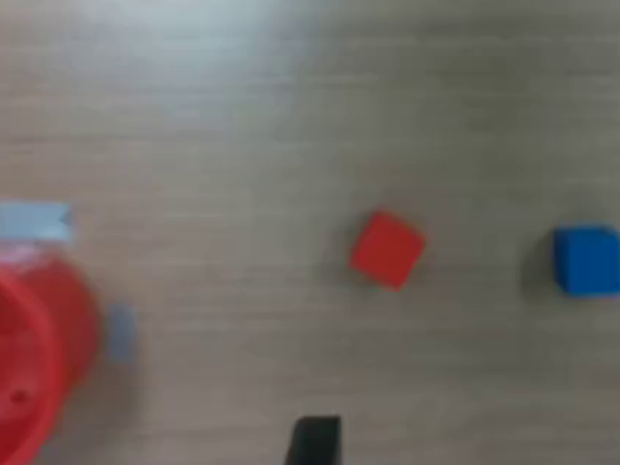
in this photo, which way does the red cube @ (390, 245) have to slide to end up at the dark blue cube @ (586, 251): right or left?
a: right
b: left
Answer: a
Looking at the gripper camera image, is the red cube @ (390, 245) narrower than 4 centimetres?
a: No
b: Yes
Answer: b
